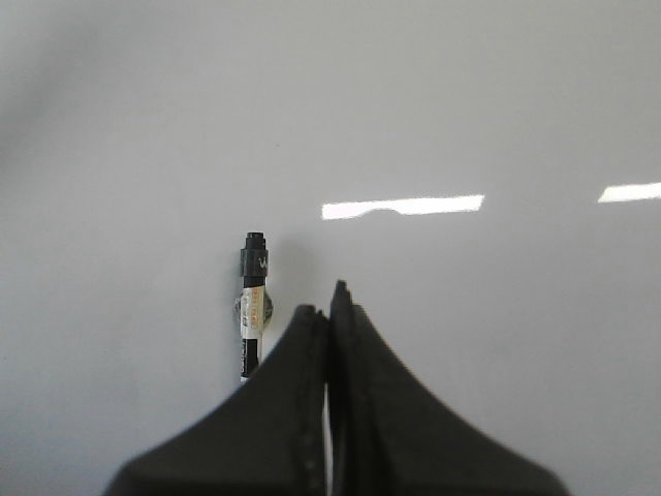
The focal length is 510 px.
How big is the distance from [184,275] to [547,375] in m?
0.307

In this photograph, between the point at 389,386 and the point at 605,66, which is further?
the point at 605,66

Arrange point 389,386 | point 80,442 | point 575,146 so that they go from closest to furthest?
point 389,386
point 80,442
point 575,146

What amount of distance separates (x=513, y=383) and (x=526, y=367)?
0.056ft

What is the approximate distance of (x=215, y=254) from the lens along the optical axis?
0.406 m

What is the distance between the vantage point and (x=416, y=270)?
41.8cm

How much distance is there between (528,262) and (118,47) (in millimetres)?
376

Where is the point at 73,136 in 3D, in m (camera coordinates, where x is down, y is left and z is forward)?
(-0.069, 0.202, 0.400)

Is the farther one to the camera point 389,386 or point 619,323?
point 619,323

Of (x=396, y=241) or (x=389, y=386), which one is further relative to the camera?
(x=396, y=241)

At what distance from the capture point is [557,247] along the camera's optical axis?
1.392 ft

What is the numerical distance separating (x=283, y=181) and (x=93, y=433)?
0.244 m

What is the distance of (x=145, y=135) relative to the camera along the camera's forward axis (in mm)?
406

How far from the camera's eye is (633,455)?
42.1 centimetres

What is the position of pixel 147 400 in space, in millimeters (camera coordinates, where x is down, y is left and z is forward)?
(137, 144, 398)

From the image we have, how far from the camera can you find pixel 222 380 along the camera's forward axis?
15.87 inches

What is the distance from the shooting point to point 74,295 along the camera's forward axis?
39.6cm

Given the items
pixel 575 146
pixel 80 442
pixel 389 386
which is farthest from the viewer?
pixel 575 146

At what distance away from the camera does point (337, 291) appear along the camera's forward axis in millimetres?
120

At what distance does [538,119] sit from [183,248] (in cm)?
31.2

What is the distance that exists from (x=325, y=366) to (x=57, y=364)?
360 mm

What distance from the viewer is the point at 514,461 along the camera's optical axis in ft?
0.208

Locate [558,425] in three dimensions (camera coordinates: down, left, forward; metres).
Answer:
(0.164, -0.186, 0.419)
